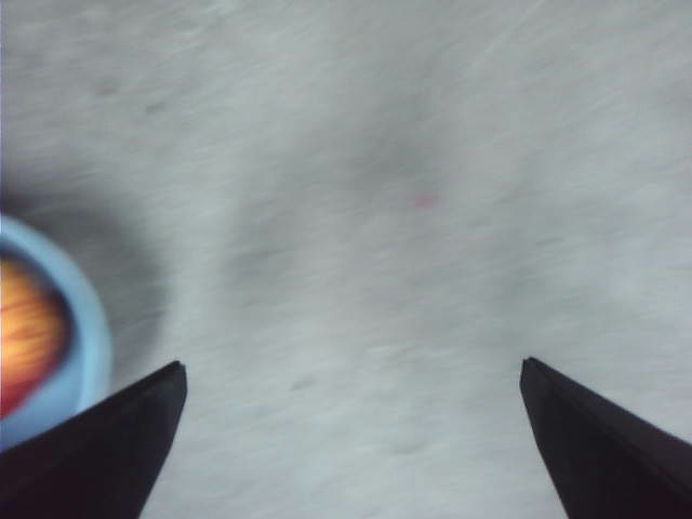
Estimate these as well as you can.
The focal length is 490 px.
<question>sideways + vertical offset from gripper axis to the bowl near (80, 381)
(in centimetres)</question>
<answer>12.2 centimetres left, 5.7 centimetres down</answer>
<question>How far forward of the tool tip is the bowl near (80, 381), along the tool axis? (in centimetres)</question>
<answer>roughly 7.9 centimetres</answer>
